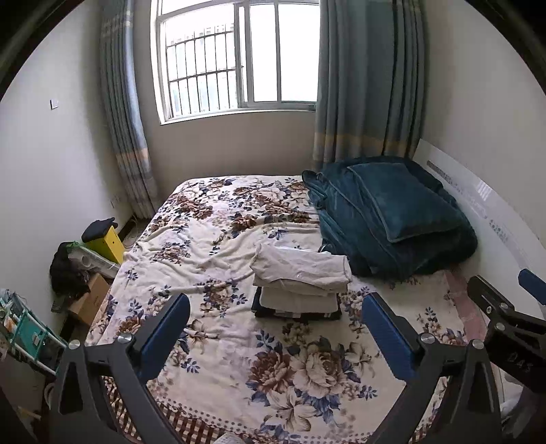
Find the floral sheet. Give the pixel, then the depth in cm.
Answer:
(222, 246), 107.7 cm

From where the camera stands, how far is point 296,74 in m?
1.481

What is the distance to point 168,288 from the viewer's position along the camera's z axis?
850 mm

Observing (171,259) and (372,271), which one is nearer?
(372,271)

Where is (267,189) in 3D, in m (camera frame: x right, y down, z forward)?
(-0.060, -0.290, 1.548)

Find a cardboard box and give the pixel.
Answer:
(90, 299)

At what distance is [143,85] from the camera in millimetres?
1343

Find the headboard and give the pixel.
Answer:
(478,195)

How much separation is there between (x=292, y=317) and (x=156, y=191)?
190.9 cm

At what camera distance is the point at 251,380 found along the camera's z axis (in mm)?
492

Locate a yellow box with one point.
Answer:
[109, 243]

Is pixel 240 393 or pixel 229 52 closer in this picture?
pixel 240 393

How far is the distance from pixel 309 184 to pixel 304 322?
3.417ft

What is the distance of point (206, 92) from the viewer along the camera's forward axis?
1645mm

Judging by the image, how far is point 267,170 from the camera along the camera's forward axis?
1886mm

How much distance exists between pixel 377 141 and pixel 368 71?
0.605 metres

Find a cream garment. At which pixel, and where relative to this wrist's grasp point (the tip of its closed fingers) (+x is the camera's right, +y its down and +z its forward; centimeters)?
(302,266), offset (9.2, 9.5, 55.5)

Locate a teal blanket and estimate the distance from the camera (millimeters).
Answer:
(392, 225), 782 millimeters

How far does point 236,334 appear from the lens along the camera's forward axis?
2.022 feet

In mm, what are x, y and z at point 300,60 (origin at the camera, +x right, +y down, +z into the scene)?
(229, -1480, 1398)

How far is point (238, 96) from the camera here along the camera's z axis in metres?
1.633

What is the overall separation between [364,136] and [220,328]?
5.491 ft

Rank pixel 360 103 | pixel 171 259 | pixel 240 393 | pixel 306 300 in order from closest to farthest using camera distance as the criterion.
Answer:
1. pixel 240 393
2. pixel 306 300
3. pixel 171 259
4. pixel 360 103
